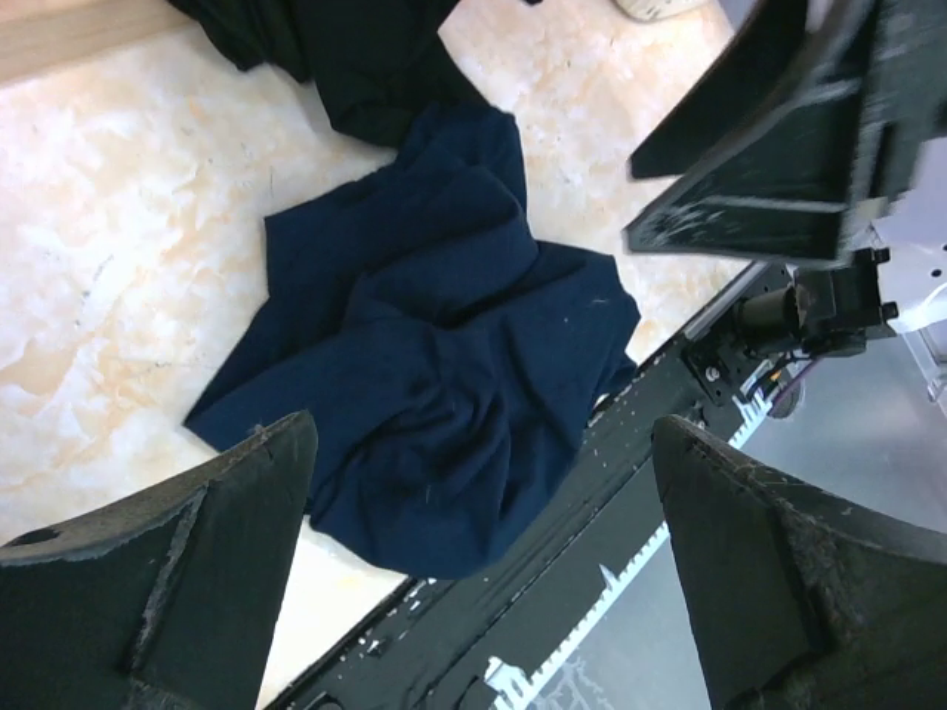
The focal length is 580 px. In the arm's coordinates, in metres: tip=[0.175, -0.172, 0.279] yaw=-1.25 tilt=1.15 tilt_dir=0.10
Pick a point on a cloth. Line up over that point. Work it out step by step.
Cloth: pixel (449, 346)
Going straight down, the gripper lands at: (313, 465)
Offset right in the picture: about 0.063 m
Offset up in the picture: about 0.070 m
Picture right, in the arm's axes = (cos(yaw), sin(yaw)) = (cos(-1.25), sin(-1.25)) = (0.315, -0.949)
Picture up, in the arm's axes = (-sin(yaw), cos(yaw)) = (0.949, 0.315)
Move = offset right * picture right + offset up * picture up = 0.063 * (0.315, -0.949) + 0.070 * (0.949, 0.315) = (0.086, -0.038) m
New position = tip + move = (0.175, -0.172) + (0.086, -0.038) = (0.261, -0.210) m
Distance to move = sqrt(0.086^2 + (-0.038)^2) = 0.094 m
Lined up before moving (within 0.02 m)? 0.094 >= 0.02, so no
